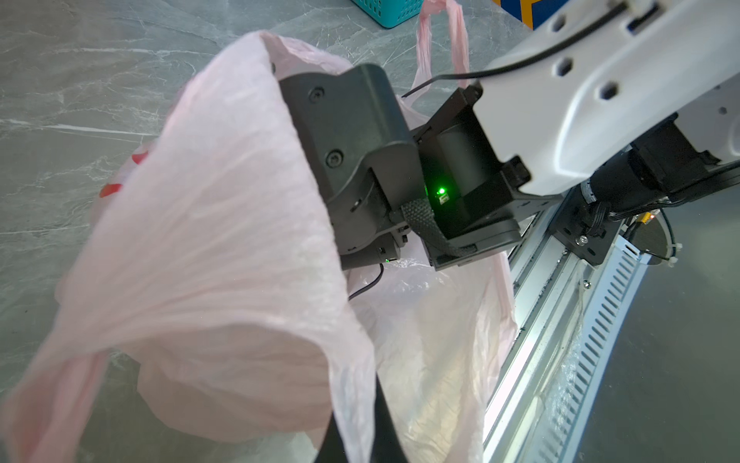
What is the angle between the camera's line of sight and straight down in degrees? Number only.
23
